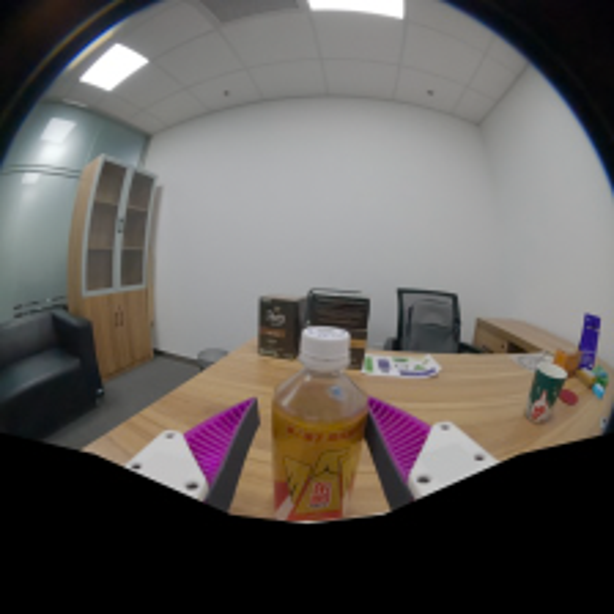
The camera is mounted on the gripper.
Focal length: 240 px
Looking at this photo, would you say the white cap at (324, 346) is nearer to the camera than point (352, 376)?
yes
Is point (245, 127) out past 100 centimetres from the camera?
yes
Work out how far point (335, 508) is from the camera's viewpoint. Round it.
12 centimetres
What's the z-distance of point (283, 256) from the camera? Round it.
174 centimetres
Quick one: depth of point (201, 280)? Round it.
188 centimetres
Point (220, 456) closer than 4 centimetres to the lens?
no
